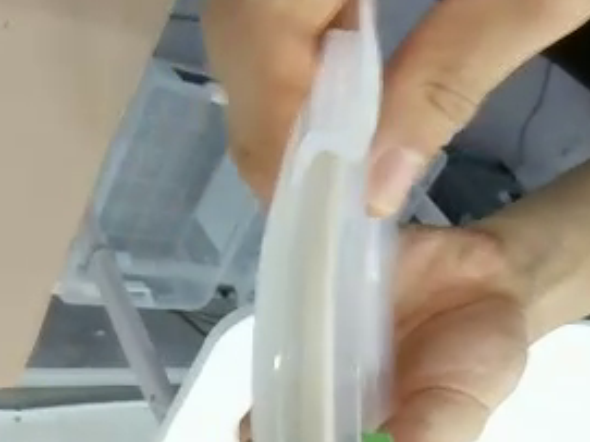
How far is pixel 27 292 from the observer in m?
0.54

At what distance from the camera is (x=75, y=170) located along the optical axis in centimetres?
50.1

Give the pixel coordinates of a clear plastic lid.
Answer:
[310,332]

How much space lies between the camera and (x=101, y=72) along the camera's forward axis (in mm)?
467

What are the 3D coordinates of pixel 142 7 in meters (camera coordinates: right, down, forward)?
(-0.090, -0.127, 0.452)

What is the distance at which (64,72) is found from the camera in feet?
1.50

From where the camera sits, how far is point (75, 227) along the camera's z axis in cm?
52.8

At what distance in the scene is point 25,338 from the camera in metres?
0.57

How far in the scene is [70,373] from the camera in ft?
6.65

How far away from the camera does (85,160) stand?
499 millimetres
